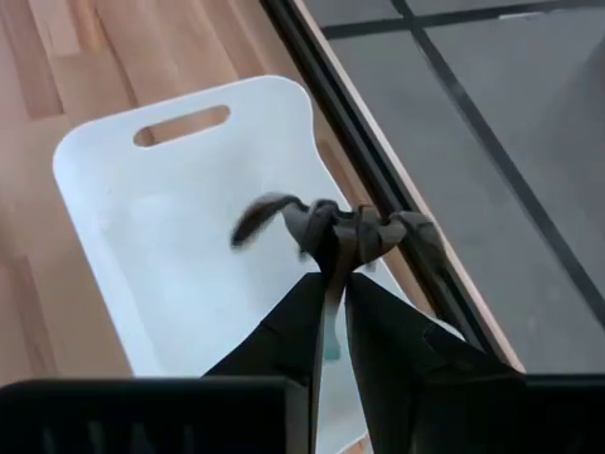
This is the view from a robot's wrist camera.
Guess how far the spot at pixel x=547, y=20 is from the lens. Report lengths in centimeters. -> Depth: 197.8 cm.
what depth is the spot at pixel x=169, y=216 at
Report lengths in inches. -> I'd estimate 10.2 in.
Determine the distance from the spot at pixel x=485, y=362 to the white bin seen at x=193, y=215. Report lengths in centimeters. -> About 22.8 cm.
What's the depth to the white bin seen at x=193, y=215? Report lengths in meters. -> Its depth is about 0.265 m.
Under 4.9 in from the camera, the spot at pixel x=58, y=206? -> no
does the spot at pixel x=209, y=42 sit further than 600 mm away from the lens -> no
